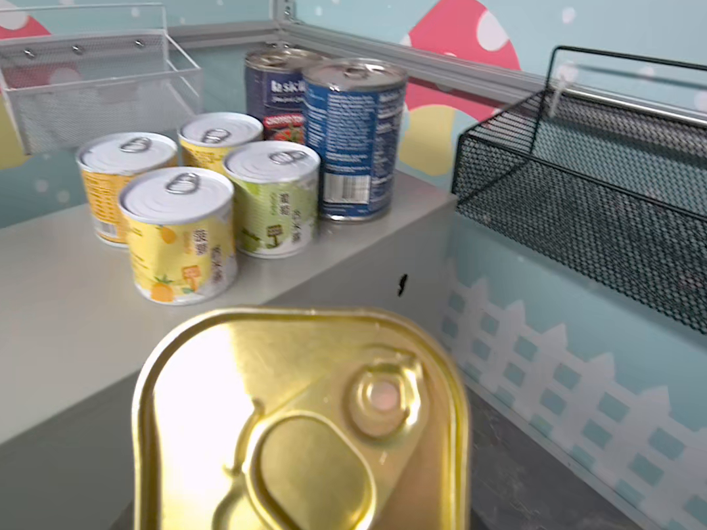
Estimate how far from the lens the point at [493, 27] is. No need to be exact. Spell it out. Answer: five hundred seventy-five millimetres
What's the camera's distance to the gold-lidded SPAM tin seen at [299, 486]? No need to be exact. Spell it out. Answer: seventy-nine millimetres
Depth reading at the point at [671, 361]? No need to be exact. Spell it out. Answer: five hundred fifty-two millimetres
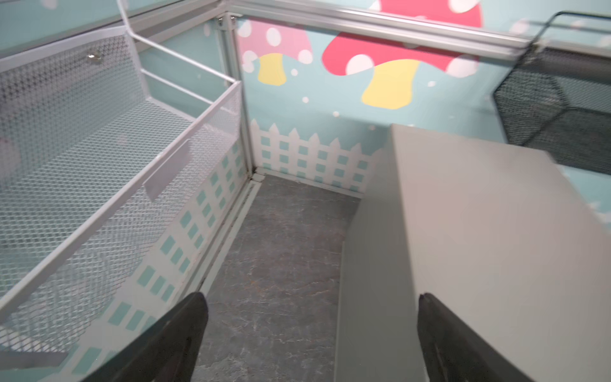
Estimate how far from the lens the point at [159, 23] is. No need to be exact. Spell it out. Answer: two hundred ninety-four millimetres
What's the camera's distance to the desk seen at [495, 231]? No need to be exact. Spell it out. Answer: two hundred one millimetres
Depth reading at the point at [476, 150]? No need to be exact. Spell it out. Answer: two hundred seventy-five millimetres
